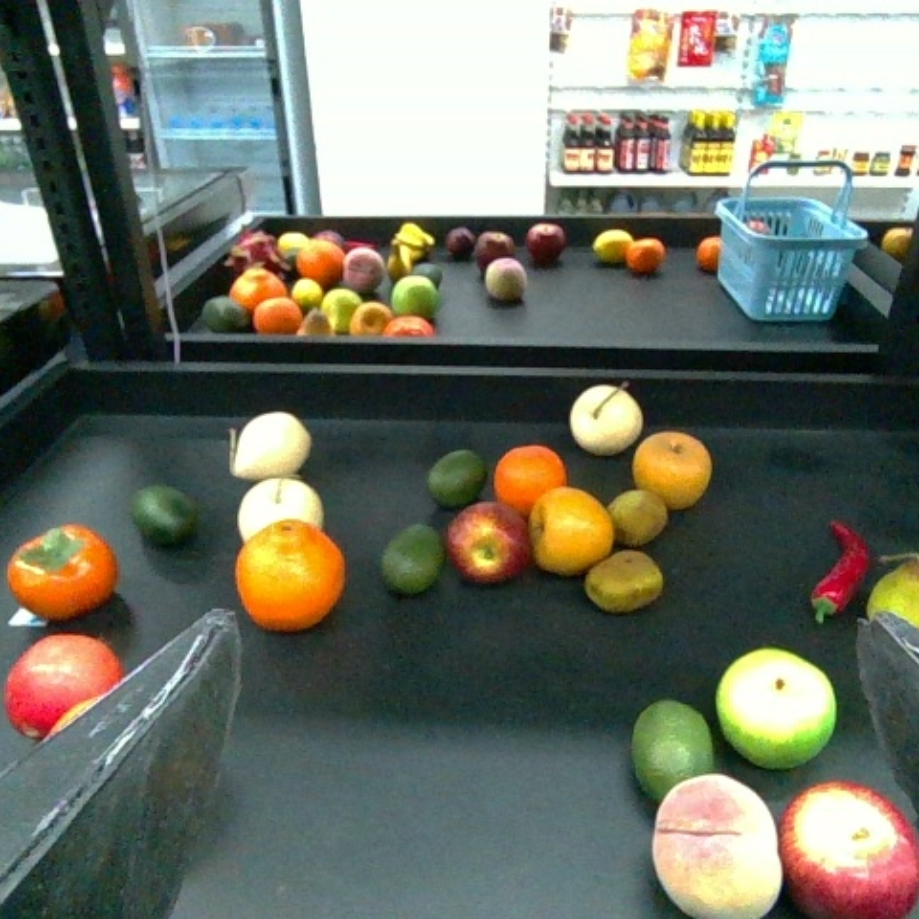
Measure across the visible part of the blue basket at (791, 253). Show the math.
Actual size: about 27.0 cm
Edges: (722, 241), (868, 241)
Size in pixels = 868 - 722 = 146 px
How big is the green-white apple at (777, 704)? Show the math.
Actual size: about 8.6 cm
Edges: (734, 749), (816, 666)
Size in pixels = sqrt((816 - 734)^2 + (749 - 666)^2) = 117 px
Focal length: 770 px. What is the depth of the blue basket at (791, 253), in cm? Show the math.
Depth = focal length * actual size / size in pixels = 770 * 27.0 / 146 = 142.4 cm
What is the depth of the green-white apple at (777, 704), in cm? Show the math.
Depth = focal length * actual size / size in pixels = 770 * 8.6 / 117 = 56.6 cm
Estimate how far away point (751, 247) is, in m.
1.427
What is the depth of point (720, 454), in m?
0.945
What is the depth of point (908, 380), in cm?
100.3
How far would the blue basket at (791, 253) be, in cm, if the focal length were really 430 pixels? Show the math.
Depth = focal length * actual size / size in pixels = 430 * 27.0 / 146 = 79.5 cm
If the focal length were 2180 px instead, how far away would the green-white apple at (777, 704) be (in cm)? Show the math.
Depth = focal length * actual size / size in pixels = 2180 * 8.6 / 117 = 160.2 cm
